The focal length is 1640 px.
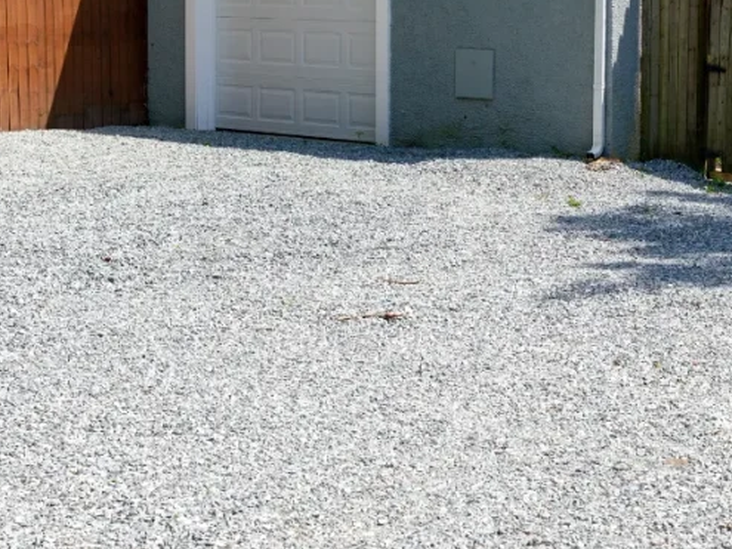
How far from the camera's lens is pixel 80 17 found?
17.5 metres

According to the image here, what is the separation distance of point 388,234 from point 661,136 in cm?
450

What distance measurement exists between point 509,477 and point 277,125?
1151 cm

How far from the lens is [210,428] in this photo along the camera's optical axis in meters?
6.26

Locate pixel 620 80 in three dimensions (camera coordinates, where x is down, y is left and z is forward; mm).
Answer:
(-1674, -2193, 14114)

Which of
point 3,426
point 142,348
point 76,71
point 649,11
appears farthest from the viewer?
point 76,71

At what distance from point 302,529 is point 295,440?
974mm

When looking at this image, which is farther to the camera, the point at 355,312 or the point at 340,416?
the point at 355,312

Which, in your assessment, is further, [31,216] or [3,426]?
[31,216]

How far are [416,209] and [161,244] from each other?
2012 millimetres

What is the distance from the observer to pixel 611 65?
14.0 m

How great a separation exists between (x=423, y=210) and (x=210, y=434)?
17.5 feet

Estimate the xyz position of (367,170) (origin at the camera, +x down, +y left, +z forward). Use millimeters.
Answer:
(-843, -14, 13460)

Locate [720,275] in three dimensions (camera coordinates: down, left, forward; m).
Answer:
(0.01, -2.01, 9.21)

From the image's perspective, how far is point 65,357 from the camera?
24.3 ft

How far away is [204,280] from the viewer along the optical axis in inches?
361

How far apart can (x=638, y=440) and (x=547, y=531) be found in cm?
107

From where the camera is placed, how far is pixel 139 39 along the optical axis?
17.9 m

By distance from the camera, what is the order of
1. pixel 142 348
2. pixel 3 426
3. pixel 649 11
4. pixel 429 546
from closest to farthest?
1. pixel 429 546
2. pixel 3 426
3. pixel 142 348
4. pixel 649 11

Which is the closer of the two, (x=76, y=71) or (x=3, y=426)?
(x=3, y=426)

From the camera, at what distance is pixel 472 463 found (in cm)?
578

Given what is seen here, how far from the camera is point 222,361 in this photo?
7.32 m

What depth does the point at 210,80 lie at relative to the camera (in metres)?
17.3
